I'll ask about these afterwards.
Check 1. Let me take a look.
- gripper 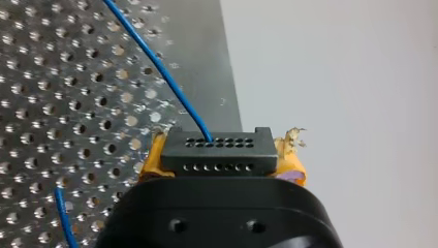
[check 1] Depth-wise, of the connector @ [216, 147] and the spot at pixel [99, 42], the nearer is the connector @ [216, 147].
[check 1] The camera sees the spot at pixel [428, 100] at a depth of 30.4 cm.
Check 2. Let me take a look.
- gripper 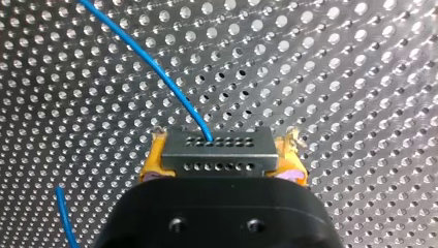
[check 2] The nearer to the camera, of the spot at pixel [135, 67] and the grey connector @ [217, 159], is the grey connector @ [217, 159].
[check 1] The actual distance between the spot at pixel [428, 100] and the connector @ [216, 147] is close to 28.3 cm.
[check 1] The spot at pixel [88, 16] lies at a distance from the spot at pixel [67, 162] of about 12.0 cm.
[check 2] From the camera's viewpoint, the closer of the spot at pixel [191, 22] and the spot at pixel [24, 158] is the spot at pixel [191, 22].
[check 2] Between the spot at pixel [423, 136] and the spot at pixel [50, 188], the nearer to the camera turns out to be the spot at pixel [423, 136].
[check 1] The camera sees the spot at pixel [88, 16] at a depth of 25.6 cm.
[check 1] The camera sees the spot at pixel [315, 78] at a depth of 28.7 cm.
